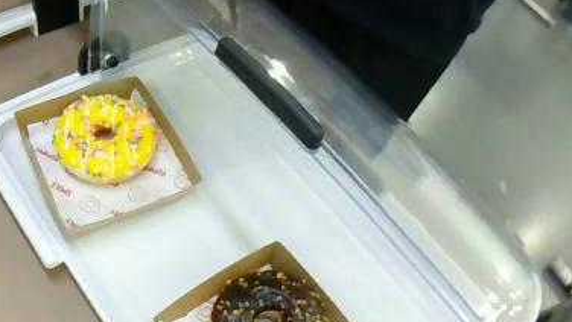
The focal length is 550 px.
### If you stuck a marker halfway between the yellow donut at (105,137) and the chocolate donut at (280,296), which side of the marker would the chocolate donut at (280,296) be on, right or left?
Right.

### If a line-scan sensor read this frame column by column starting from the right edge, which would it capture first, the yellow donut at (105,137) or the chocolate donut at (280,296)?
The chocolate donut.

### If a waterline drawn on the image rose steadily from its bottom edge, which of the yellow donut at (105,137) or the chocolate donut at (280,296) would it reach first?
The chocolate donut.

